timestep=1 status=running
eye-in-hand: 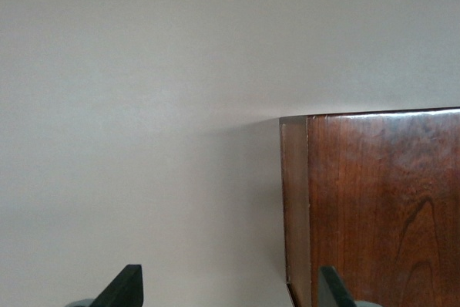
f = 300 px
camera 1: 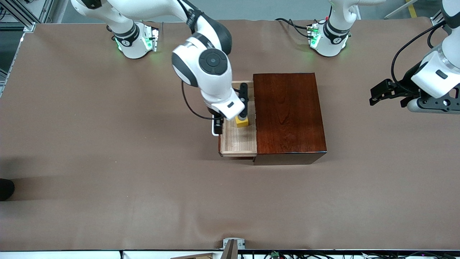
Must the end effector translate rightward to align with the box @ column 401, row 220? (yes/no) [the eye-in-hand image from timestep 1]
Yes
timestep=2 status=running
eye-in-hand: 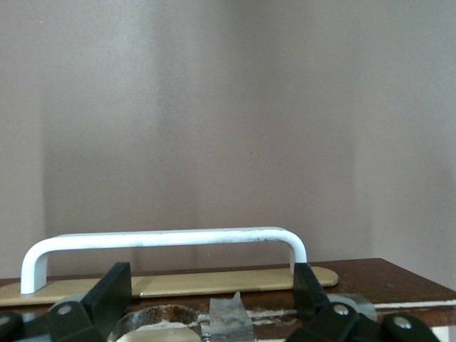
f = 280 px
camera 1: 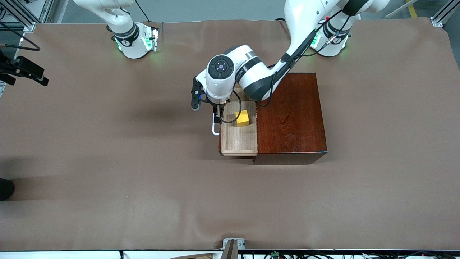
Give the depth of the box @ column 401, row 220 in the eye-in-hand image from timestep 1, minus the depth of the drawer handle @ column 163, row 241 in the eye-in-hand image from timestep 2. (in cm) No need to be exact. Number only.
23
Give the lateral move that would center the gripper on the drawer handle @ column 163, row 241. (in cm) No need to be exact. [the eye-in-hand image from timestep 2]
3 to the left
